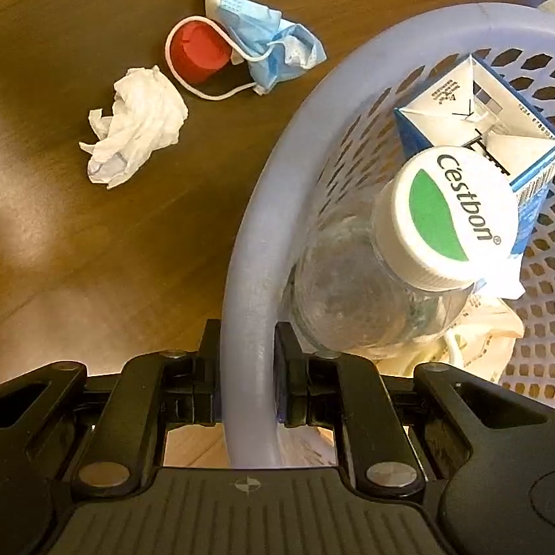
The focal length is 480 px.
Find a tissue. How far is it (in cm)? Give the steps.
Location: (148, 116)
Endpoints: (90, 154), (175, 88)
Span in the image = √((175 − 90)² + (154 − 88)²) = 108 px
Physical span ≈ 5.6 cm
Distance from the camera = focal length × physical span ÷ span in the image = 480 × 5.6 ÷ 108 = 24.9 cm
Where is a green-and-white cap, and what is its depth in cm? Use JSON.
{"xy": [446, 216], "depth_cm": 9.2}
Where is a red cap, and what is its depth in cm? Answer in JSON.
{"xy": [199, 51], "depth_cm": 26.0}
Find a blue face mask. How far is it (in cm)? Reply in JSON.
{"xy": [289, 48], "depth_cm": 25.9}
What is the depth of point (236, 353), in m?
0.106
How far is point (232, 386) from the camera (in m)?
0.104
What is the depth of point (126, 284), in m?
0.264
